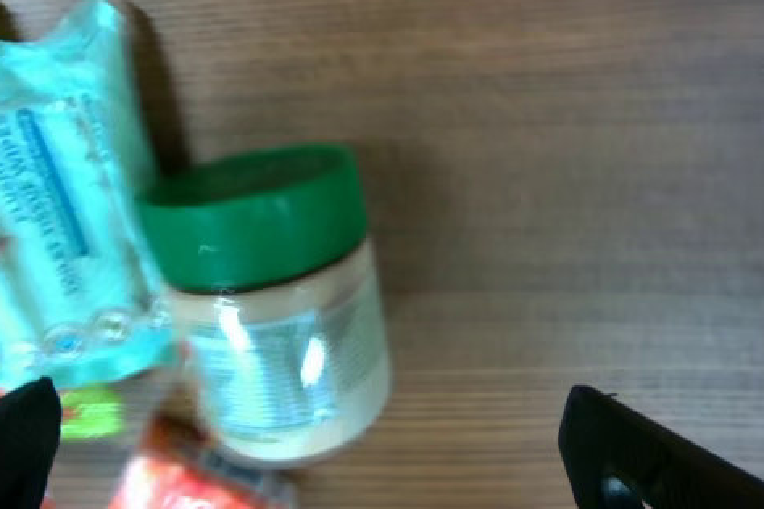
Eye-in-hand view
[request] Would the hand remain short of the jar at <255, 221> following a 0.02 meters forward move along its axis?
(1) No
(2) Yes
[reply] 2
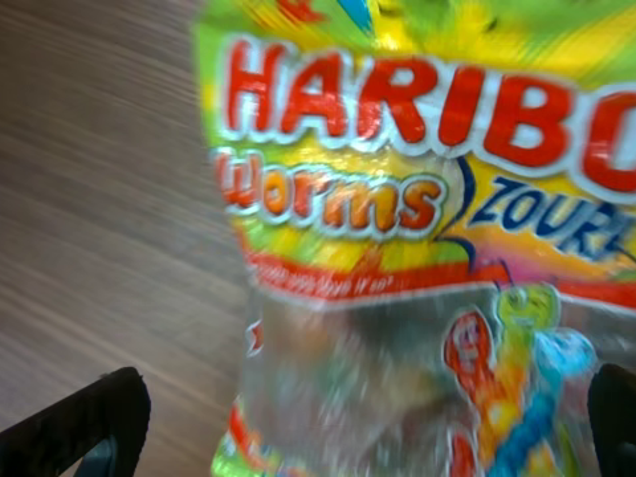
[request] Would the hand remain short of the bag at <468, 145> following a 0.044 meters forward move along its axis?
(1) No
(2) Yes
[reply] 1
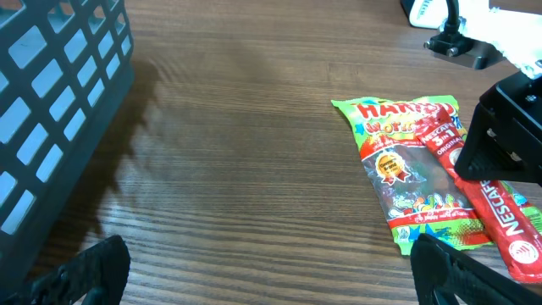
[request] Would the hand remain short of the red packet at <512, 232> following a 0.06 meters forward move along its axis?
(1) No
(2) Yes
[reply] 2
